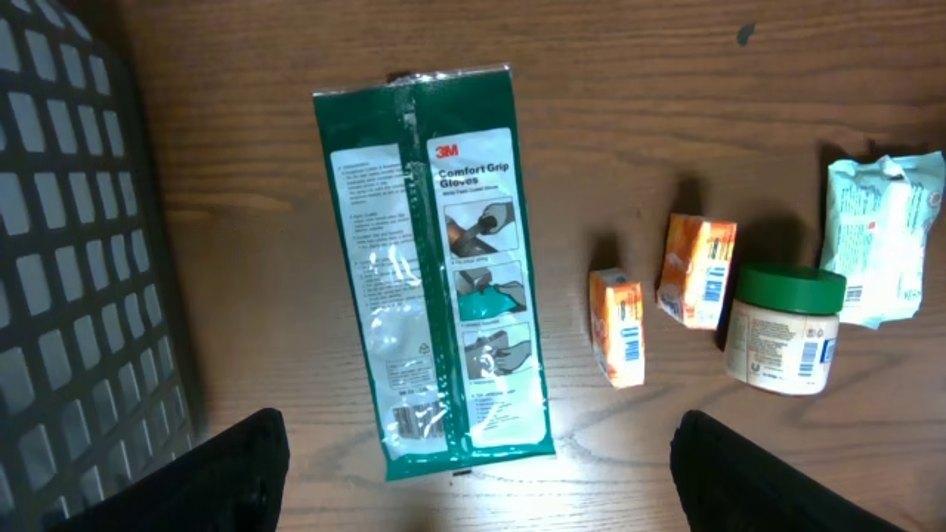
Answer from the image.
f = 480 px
Let's figure out how wide the teal pack at [419, 132] is. [inches] Digits only.
=> 5.3
How much does the teal pack at [419, 132] measure along its longest side (inches)? Digits only.
=> 11.9
What is the distance between the camera and the green-lidded jar at [790, 296] (inches)? Digits only.
=> 12.5
